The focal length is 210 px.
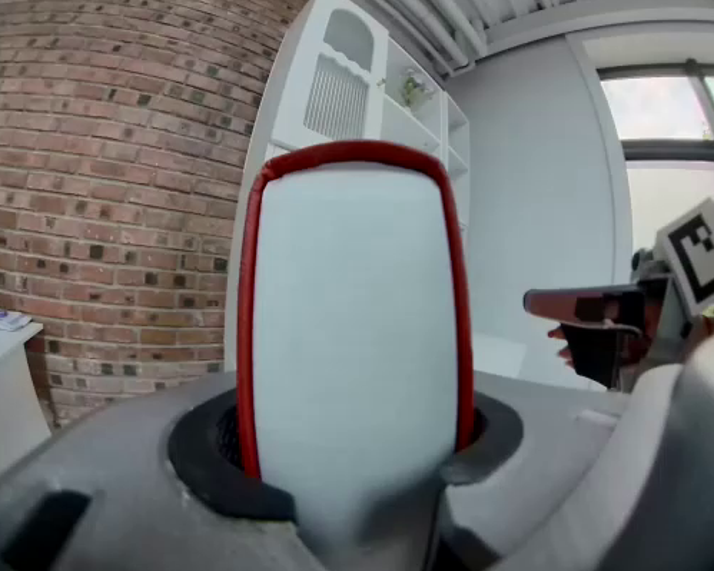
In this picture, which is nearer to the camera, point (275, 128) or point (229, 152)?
point (275, 128)

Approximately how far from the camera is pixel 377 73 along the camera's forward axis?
0.49m

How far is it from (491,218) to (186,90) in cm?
140.4

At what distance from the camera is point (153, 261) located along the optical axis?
0.48 m

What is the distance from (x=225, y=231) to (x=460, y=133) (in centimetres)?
129.6

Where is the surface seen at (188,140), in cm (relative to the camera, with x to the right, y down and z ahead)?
(-51.4, -42.4, 45.8)

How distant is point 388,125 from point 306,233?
890 millimetres

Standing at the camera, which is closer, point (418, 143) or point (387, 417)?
point (387, 417)

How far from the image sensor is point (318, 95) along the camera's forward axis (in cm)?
39.7

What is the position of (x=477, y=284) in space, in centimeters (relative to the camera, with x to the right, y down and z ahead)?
(61.7, 0.4, 103.9)

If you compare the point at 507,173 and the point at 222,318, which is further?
the point at 507,173

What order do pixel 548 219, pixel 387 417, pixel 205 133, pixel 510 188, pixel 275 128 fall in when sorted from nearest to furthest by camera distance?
pixel 387 417 < pixel 275 128 < pixel 205 133 < pixel 548 219 < pixel 510 188

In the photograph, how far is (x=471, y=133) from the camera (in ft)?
3.47

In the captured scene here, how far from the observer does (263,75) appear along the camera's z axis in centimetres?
53.3

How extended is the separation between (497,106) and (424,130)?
0.83m

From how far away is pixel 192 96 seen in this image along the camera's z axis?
16.34 inches

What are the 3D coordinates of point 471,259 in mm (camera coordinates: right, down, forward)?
(601, -124, 1058)

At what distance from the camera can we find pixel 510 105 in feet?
2.93

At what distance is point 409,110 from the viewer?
0.75 m

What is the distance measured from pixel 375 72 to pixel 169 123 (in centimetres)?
66.4

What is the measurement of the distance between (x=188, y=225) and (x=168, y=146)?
25.2 centimetres

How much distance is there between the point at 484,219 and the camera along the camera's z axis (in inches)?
40.05

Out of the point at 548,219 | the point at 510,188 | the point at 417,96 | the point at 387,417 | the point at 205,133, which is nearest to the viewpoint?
the point at 387,417
